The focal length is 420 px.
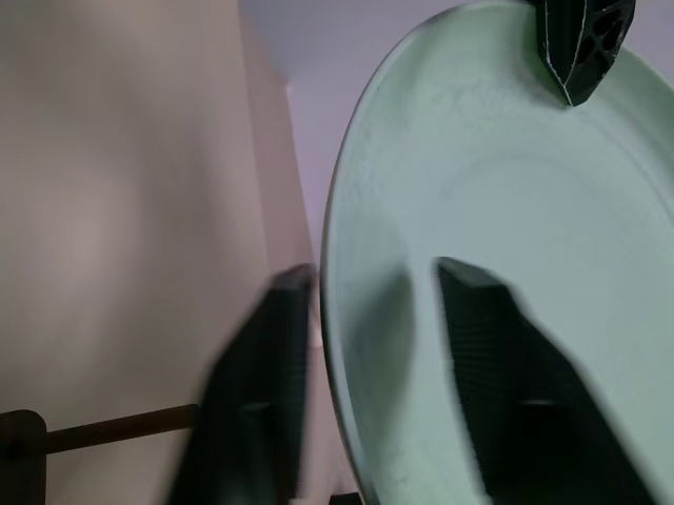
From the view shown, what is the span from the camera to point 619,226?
159mm

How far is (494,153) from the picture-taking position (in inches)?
5.38

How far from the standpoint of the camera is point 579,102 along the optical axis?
0.490 ft

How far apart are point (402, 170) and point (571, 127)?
0.08 metres

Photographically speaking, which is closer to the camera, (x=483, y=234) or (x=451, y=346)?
(x=451, y=346)

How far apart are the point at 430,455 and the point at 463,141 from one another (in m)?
0.09

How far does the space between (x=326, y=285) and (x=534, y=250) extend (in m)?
0.09

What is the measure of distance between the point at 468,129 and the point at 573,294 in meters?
0.07

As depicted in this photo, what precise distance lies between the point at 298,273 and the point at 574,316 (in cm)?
10.6

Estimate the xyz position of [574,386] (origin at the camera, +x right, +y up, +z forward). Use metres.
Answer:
(0.038, -0.021, 0.065)

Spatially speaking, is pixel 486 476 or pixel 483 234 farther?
pixel 483 234

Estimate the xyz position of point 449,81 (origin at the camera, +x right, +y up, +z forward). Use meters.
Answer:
(0.035, 0.051, 0.123)

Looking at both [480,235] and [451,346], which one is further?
[480,235]

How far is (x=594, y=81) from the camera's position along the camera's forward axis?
144 millimetres

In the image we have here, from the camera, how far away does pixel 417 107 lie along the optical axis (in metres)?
0.12

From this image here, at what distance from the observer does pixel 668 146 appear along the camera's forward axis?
0.529 ft

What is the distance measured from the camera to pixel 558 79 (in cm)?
14.2

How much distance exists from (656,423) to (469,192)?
10.3cm

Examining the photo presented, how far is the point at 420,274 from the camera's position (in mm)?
111

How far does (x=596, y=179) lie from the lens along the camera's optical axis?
158 millimetres

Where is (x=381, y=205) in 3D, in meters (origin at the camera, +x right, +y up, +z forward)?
(0.013, 0.012, 0.107)
